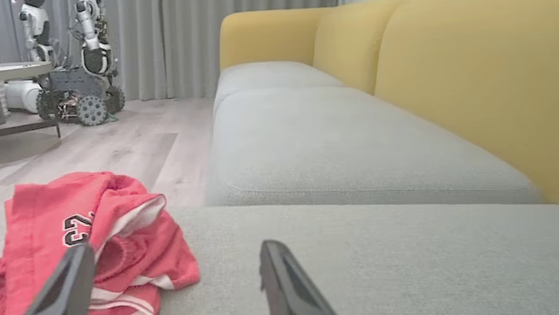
what is distance between pixel 16,25 and pixel 368,41
Answer in m. Leave out the unit. Answer: 3.14
How far does the camera sit from pixel 224,274? Answer in m. Leave out the unit. Answer: 0.38
Next: depth of pixel 144,115 minus depth of pixel 368,41. Answer in m. Leave out the unit. Answer: 1.22
Between pixel 230,87 and pixel 224,274, how far is it? Answer in m. Leave out the unit. Answer: 1.64
Please tell me the depth of pixel 230,87 as seen from the camera. Answer in m. Leave out the unit. Answer: 1.96
What distance separates pixel 433,59 from the camera? Answer in m. Leave out the unit. Answer: 1.33
